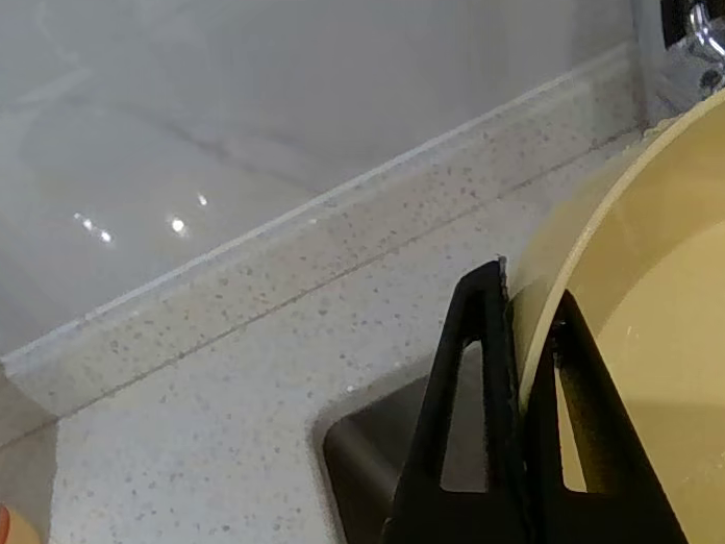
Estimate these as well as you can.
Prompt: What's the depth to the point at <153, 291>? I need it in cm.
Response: approximately 43.2 cm

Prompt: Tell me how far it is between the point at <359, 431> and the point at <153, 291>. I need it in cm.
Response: approximately 17.8 cm

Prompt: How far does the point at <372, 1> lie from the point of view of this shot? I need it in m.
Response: approximately 0.382 m

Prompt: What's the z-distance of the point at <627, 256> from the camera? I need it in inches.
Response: approximately 6.1 in

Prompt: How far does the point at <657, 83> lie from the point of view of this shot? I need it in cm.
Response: approximately 38.5 cm

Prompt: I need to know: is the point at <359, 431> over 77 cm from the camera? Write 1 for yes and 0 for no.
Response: 0

